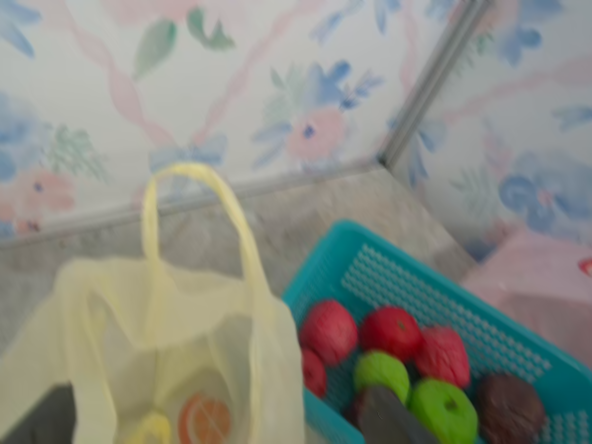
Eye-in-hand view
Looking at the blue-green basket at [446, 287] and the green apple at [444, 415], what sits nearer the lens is the green apple.
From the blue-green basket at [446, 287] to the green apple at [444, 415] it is 14.6 cm.
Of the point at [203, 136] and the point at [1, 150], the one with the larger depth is the point at [203, 136].
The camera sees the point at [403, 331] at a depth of 53.0 cm.
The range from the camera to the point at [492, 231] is 81.2 cm.
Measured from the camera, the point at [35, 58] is 37.4 cm away.
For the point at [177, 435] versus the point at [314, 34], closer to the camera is the point at [177, 435].
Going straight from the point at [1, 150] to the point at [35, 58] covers 12.9 cm.
